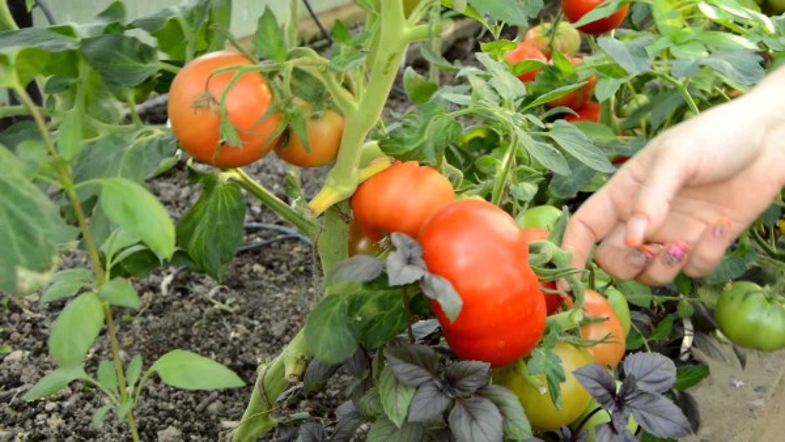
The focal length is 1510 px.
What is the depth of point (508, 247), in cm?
89.2
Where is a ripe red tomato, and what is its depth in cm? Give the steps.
Location: (484, 281)
Edges: (458, 200), (512, 361)
Size in pixels = √((512 - 458)² + (361 - 200)²) = 170 px
Actual size ≈ 10.0 cm
Depth = focal length · actual size / size in pixels = 1510 · 10.0 / 170 = 88.8 cm
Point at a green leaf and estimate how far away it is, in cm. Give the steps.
Location: (213, 226)
Edges: (206, 272), (223, 181)
Size in pixels = √((223 - 206)² + (272 - 181)²) = 93 px
Actual size ≈ 6.1 cm
Depth = focal length · actual size / size in pixels = 1510 · 6.1 / 93 = 99.0 cm
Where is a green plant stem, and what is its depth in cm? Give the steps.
Location: (275, 203)
Edges: (226, 170), (318, 233)
Size in pixels = √((318 - 226)² + (233 - 170)²) = 112 px
Actual size ≈ 7.3 cm
Depth = focal length · actual size / size in pixels = 1510 · 7.3 / 112 = 98.4 cm
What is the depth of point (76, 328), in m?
0.795
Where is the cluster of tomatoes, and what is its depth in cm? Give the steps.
Location: (491, 281)
Edges: (378, 174), (601, 415)
Size in pixels = √((601 - 378)² + (415 - 174)²) = 328 px
Actual size ≈ 19.7 cm
Depth = focal length · actual size / size in pixels = 1510 · 19.7 / 328 = 90.7 cm
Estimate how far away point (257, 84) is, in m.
0.892
